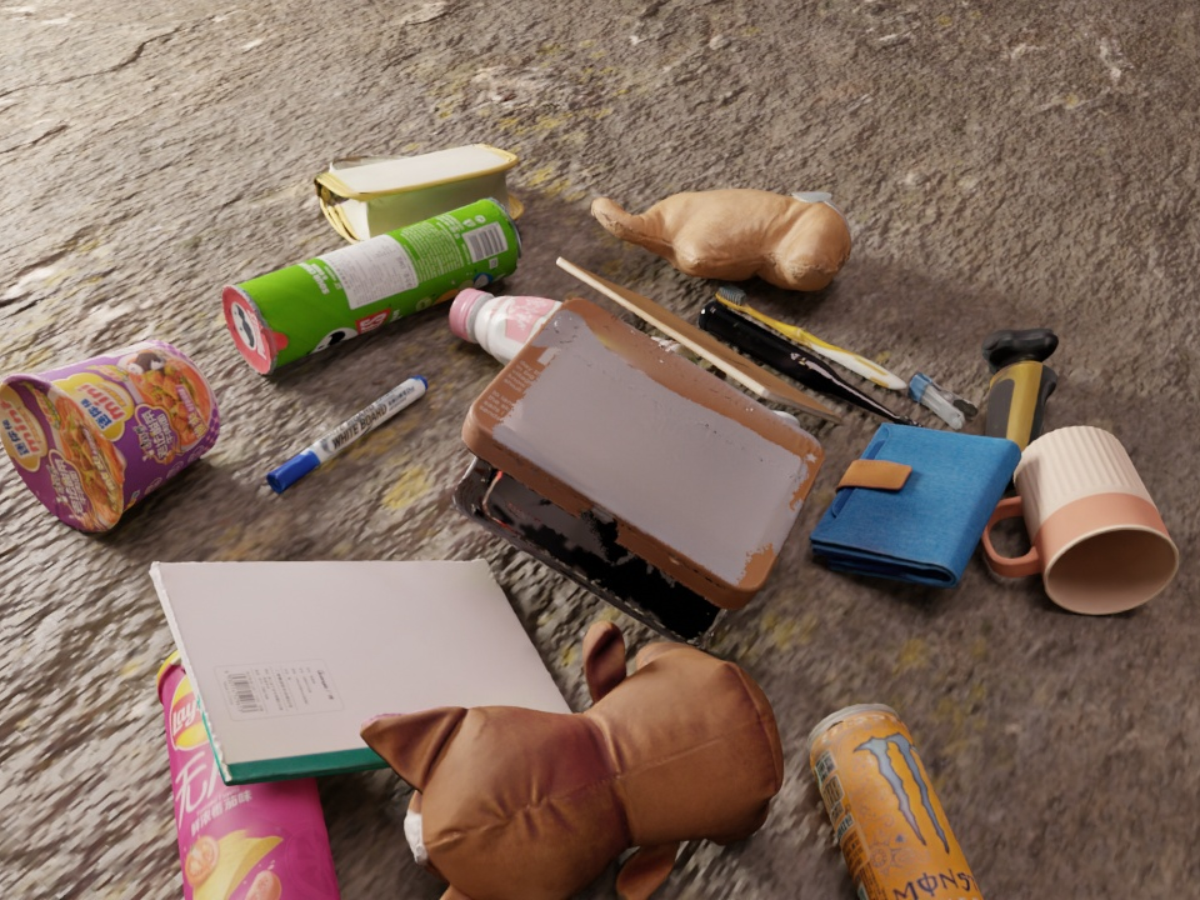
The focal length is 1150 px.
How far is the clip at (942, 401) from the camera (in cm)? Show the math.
Opposite edges: (908, 381), (970, 419)
Real span ≈ 5.7 cm
Span in pixels = √((970 − 908)² + (419 − 381)²) = 73 px
Depth = focal length × real span / span in pixels = 1150 × 5.7 / 73 = 89.8 cm
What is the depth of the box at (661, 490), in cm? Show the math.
Opposite edges: (483, 391), (777, 562)
Real span ≈ 19.2 cm
Span in pixels = √((777 − 483)² + (562 − 391)²) = 340 px
Depth = focal length × real span / span in pixels = 1150 × 19.2 / 340 = 64.9 cm
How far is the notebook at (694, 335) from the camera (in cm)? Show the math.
Opposite edges: (557, 258), (833, 421)
Real span ≈ 24.5 cm
Span in pixels = √((833 − 557)² + (421 − 258)²) = 321 px
Depth = focal length × real span / span in pixels = 1150 × 24.5 / 321 = 87.8 cm
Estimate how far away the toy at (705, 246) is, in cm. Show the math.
Opposite edges: (590, 211), (850, 246)
Real span ≈ 23.0 cm
Span in pixels = √((850 − 590)² + (246 − 211)²) = 262 px
Depth = focal length × real span / span in pixels = 1150 × 23.0 / 262 = 101.0 cm
